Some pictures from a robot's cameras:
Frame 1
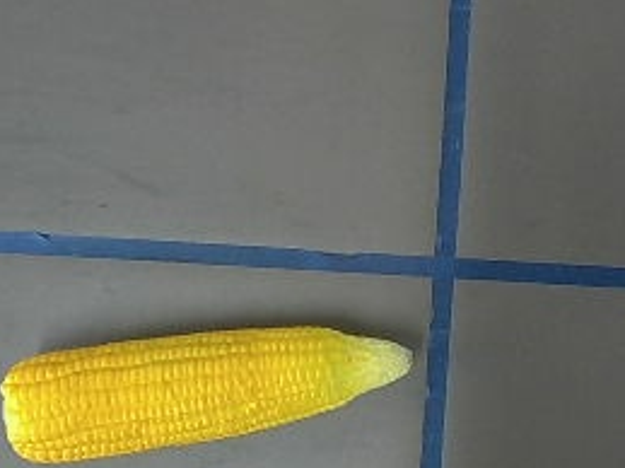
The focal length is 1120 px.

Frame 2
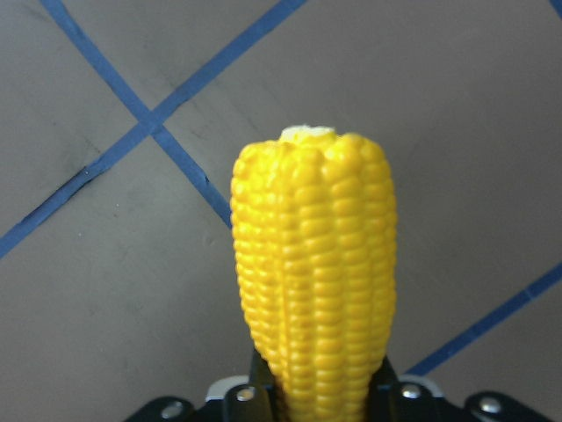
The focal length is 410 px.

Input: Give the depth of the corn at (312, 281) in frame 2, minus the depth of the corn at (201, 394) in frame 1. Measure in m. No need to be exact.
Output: -0.38 metres
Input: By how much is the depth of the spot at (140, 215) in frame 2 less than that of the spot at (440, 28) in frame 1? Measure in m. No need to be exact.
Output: 0.25 metres
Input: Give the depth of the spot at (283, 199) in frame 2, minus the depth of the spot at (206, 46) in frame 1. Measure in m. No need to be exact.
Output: -0.42 metres
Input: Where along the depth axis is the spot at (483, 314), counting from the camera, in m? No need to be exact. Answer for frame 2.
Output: 0.26 metres
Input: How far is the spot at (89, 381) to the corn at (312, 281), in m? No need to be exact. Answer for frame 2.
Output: 0.24 metres
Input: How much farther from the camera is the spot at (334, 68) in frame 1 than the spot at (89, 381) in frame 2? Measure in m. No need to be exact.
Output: 0.24 metres
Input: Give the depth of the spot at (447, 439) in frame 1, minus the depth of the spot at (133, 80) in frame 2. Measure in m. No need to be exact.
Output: 0.27 metres
